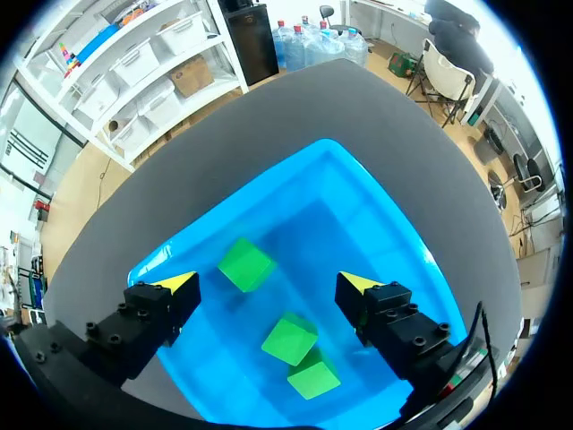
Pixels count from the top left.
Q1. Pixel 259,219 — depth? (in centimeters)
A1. 13.5 cm

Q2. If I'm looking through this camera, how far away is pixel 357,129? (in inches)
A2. 7.6 in

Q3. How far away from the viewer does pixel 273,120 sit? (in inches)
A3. 8.5 in

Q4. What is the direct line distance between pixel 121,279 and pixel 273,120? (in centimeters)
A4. 28.9 cm

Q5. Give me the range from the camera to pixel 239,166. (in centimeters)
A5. 20.0 cm

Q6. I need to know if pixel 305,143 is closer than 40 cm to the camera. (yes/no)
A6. yes

